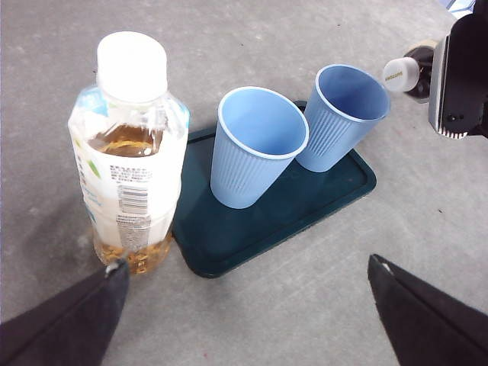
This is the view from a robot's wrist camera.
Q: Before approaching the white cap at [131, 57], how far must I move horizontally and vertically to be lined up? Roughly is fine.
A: In the wrist camera view, aligning the jaws with the white cap at [131, 57] takes a move of 2 inches left and 3 inches up.
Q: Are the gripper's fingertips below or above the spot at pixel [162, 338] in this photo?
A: The gripper's fingertips appear above the spot at pixel [162, 338] in the photo.
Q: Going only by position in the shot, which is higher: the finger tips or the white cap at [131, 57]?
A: In the shot, the white cap at [131, 57] appears higher than the finger tips.
